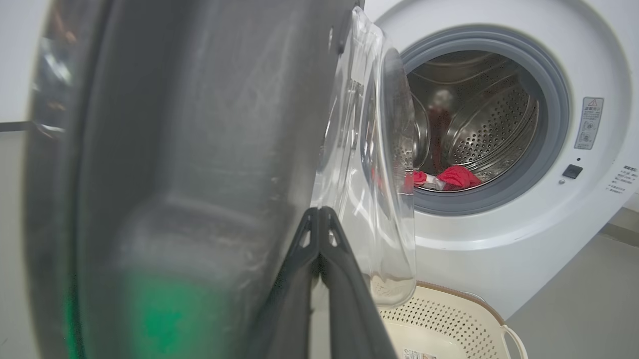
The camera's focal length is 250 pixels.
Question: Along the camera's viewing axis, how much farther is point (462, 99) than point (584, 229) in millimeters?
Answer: 313

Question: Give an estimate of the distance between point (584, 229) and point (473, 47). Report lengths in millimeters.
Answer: 392

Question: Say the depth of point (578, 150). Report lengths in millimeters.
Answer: 404

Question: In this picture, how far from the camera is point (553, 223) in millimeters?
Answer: 449

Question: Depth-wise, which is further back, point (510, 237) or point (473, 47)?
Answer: point (510, 237)

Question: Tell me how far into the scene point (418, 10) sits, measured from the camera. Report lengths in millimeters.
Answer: 401

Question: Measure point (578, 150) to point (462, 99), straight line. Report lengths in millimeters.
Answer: 391

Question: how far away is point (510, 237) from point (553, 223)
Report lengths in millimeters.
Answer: 78

